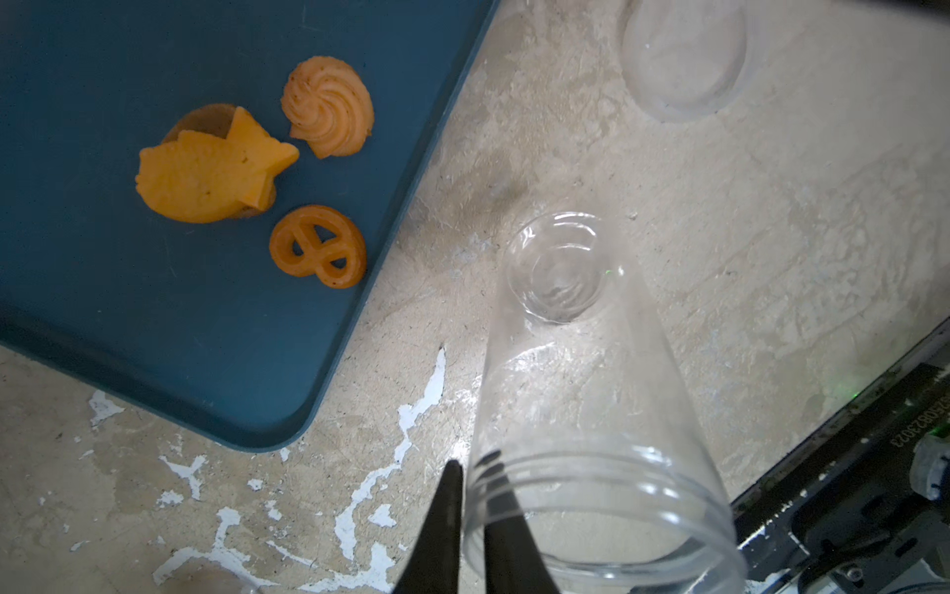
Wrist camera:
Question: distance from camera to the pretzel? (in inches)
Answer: 6.6

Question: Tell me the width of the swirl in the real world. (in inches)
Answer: 1.5

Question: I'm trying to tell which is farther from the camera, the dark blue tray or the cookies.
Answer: dark blue tray

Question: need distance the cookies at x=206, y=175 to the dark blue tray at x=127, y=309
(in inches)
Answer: 3.8

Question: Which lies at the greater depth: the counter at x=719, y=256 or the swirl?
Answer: counter

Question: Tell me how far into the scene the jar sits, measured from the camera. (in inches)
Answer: 7.8

